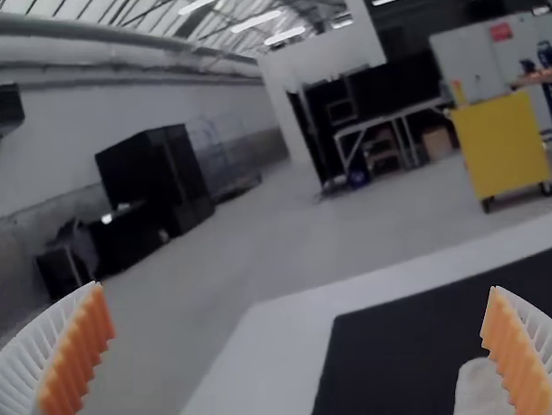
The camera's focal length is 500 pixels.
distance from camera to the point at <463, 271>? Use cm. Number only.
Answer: 92.1
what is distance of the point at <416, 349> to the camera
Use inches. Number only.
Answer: 27.7
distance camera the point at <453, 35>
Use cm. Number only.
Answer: 539.5
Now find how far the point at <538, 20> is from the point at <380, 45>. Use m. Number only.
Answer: 2.341
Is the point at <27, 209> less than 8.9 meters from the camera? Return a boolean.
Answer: true
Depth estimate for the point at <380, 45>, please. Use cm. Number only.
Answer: 643.3
